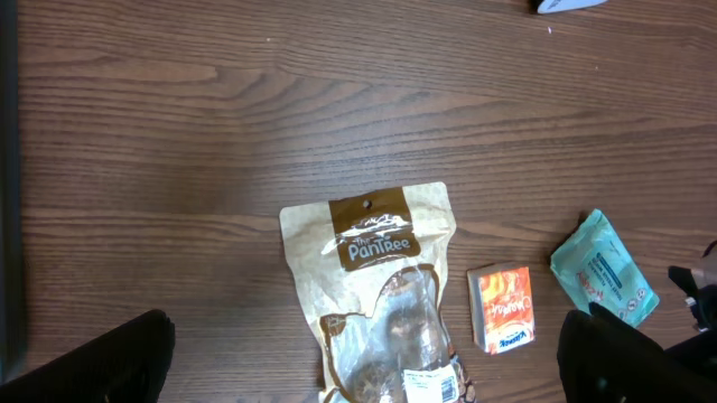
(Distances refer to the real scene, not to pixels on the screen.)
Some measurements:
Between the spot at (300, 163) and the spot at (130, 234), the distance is 0.149 meters.
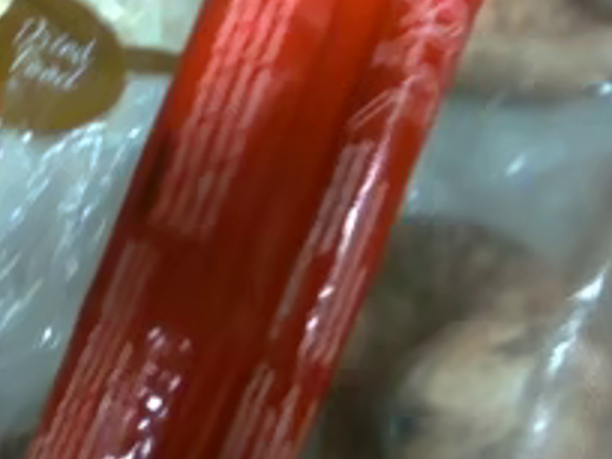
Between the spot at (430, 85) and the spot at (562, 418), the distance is 0.037 meters.
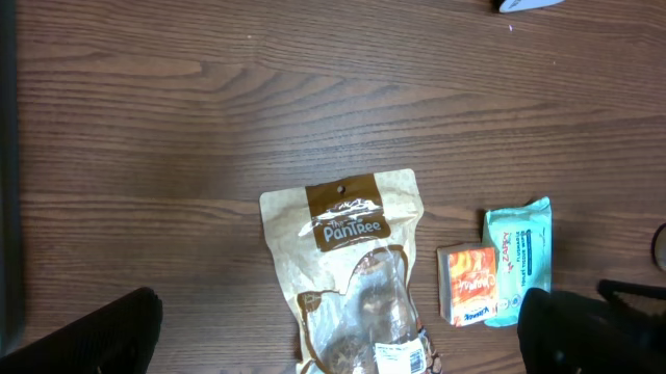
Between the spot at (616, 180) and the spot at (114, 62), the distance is 0.540 meters.
